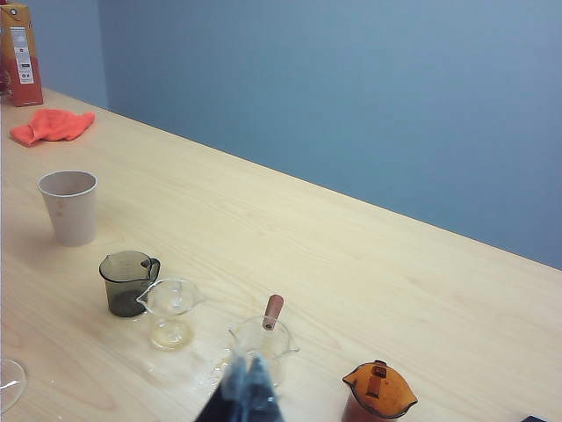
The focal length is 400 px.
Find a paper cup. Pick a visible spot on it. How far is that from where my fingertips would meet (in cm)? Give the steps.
Where the fingertips would meet: at (248, 365), depth ≈ 9.6 cm
Paper cup: at (68, 201), depth ≈ 54.4 cm
Ahead = object depth − fingertip depth = 54.4 − 9.6 = 44.8 cm
Right of the fingertips ≈ -28.5 cm
Down from the fingertips ≈ -4.8 cm
Straight-line distance = √(ahead² + right² + down²) = √(44.8² + (-28.5)² + (-4.8)²) = 53.3 cm
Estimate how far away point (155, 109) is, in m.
2.111
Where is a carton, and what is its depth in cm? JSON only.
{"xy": [20, 65], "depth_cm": 96.7}
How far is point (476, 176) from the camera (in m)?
1.593
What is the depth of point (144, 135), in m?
0.962
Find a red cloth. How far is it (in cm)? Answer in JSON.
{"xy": [49, 125], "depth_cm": 88.0}
